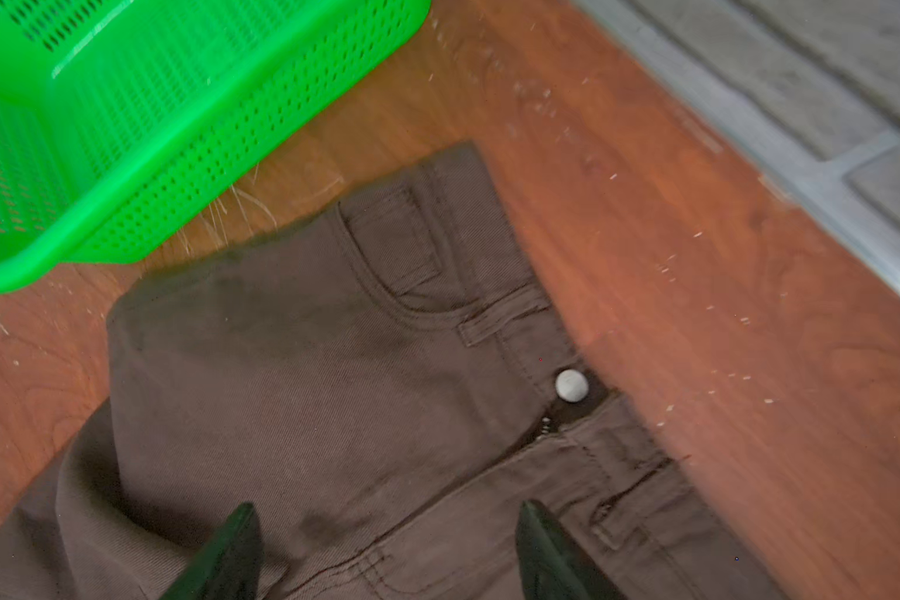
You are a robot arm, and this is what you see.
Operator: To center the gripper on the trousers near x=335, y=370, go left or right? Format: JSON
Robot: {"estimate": "left"}
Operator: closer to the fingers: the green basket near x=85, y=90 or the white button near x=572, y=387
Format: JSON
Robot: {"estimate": "white button"}
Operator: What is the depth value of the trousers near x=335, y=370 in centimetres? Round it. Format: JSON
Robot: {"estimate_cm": 25}
